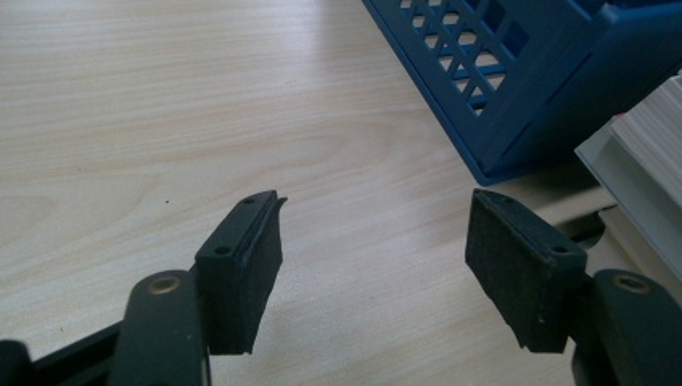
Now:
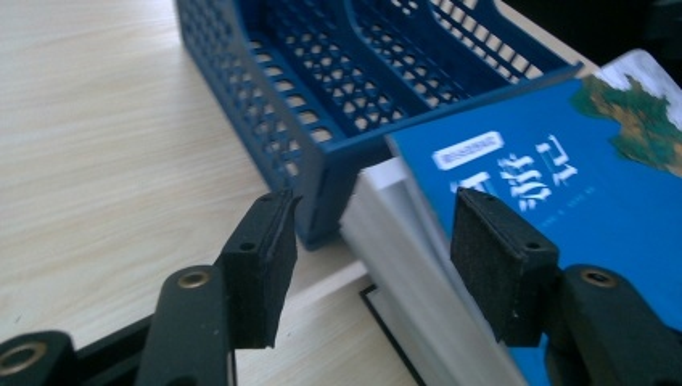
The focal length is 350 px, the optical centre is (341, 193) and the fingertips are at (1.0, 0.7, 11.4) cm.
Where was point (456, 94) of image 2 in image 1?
out of view
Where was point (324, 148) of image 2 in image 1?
[606, 17]
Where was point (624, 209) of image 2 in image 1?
out of view
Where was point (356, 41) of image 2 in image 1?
out of view
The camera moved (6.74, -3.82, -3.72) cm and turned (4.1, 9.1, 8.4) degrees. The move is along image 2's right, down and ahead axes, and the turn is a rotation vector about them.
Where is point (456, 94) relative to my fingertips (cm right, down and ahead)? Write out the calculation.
In image 1: out of view, so can't triangulate
Depth ~ 29.7 cm
Right of the camera = (x - centre x) * depth / focal length = (456 - 341) * 29.7 / 350 = 9.8 cm
Down from the camera = (y - centre y) * depth / focal length = (94 - 193) * 29.7 / 350 = -8.4 cm
From the fingertips = (right, down, depth) - fingertips = (9.8, -8.4, 29.7) - (1.0, 0.7, 11.4) = (8.8, -9.1, 18.3) cm
Between the fingers? no
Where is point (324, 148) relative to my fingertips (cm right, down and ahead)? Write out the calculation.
In image 1: (606, 17)
Lens distortion: small
With the camera's turn undone = (606, 17) rotated by (-4.1, -9.1, -8.4) degrees = (498, 33)
Parallax in x = 498 - 324 = 174 px
Pixels from centre = 498 - 341 = 157 px
Depth = (focal length * move right - pixels from centre * move ahead) / parallax = (350 * 6.74 - 157 * (-3.72)) / 174 = (2359 - (-584.04)) / 174 = 2943.04 / 174 = 16.9 cm
Right of the camera = (x - centre x) * depth / focal length = (324 - 341) * 16.9 / 350 = -0.8 cm
Down from the camera = (y - centre y) * depth / focal length = (148 - 193) * 16.9 / 350 = -2.2 cm
From the fingertips = (right, down, depth) - fingertips = (-0.8, -2.2, 16.9) - (1.0, 0.7, 11.4) = (-1.8, -2.9, 5.5) cm
Between the fingers? no
